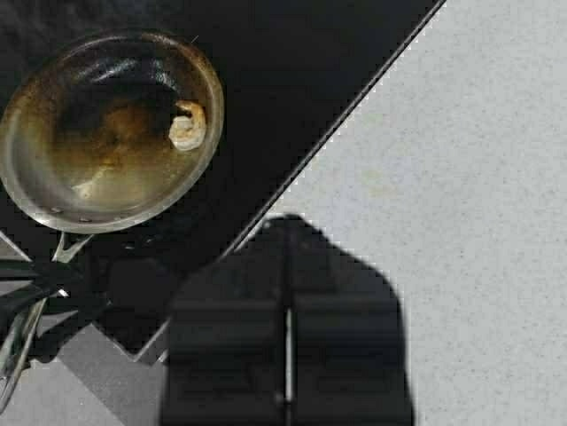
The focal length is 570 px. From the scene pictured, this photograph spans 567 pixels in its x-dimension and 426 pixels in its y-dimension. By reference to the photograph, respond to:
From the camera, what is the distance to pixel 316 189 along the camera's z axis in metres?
0.450

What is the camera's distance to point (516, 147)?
1.465 ft

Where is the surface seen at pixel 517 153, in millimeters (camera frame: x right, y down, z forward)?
(165, -37, 445)

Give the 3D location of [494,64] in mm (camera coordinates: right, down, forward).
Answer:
(157, -115, 476)

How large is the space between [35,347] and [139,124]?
8.20 inches

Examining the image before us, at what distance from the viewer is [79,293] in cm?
42.9

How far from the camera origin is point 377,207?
0.438 meters

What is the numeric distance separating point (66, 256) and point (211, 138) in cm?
15.4

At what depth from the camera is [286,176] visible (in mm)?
458

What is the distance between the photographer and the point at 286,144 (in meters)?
0.468

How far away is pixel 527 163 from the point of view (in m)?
0.441

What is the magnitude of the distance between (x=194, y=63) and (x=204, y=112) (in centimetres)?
4.4

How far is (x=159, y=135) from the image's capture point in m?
0.506

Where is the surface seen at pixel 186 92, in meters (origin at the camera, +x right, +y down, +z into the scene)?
(-0.107, -0.095, 0.502)

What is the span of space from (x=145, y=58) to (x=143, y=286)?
207mm

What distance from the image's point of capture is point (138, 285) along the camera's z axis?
44.2cm

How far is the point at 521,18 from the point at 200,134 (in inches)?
11.56

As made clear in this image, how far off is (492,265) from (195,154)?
9.93 inches
